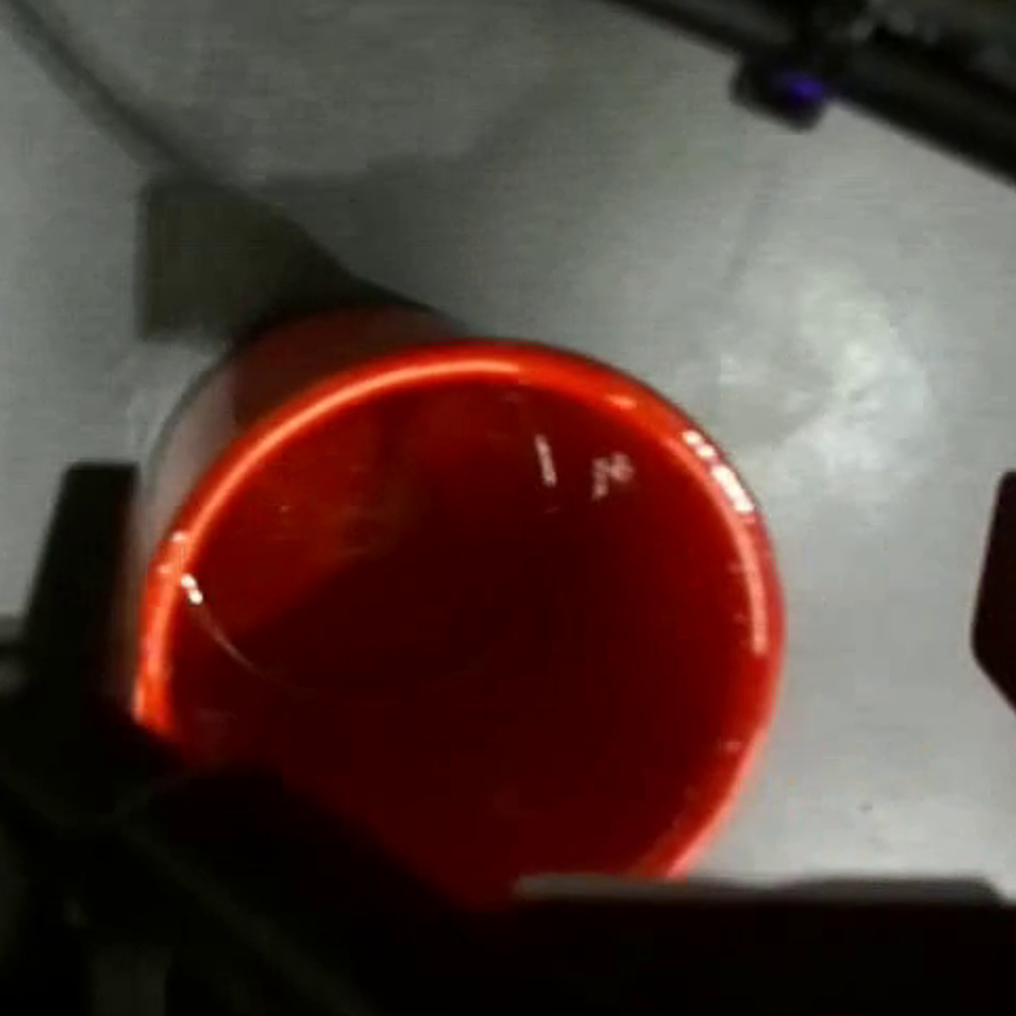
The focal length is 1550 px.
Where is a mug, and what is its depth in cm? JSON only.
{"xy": [475, 629], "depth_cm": 28.9}
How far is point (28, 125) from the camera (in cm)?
27.4
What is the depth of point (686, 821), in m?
0.219
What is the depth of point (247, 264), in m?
0.283
